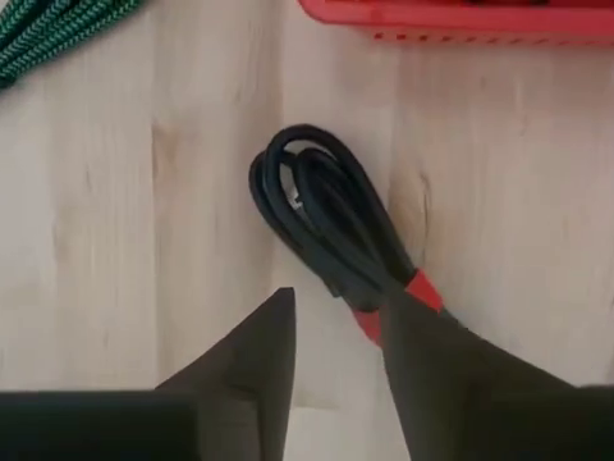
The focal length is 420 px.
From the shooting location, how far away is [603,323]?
14.9 cm

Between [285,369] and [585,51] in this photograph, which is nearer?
[285,369]

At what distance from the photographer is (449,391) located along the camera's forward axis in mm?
68

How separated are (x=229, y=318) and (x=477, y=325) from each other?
0.095 m

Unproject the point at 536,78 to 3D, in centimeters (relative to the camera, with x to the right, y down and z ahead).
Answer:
(7.7, -5.1, 13.9)

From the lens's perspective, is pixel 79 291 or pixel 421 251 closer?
pixel 421 251

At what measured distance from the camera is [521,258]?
0.487ft

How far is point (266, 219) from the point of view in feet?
0.456

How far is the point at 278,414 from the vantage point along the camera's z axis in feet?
0.238

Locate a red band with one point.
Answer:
[424,290]

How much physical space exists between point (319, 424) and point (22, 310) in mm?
137

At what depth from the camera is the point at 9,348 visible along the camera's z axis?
0.182 metres

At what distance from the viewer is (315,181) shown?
135 millimetres

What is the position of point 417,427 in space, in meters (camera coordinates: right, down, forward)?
(0.022, 0.038, 0.081)

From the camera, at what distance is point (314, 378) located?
165 millimetres

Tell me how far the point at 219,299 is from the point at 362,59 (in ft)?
0.343

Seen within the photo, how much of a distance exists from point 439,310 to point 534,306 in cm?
3.7

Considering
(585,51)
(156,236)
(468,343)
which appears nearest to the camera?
(468,343)
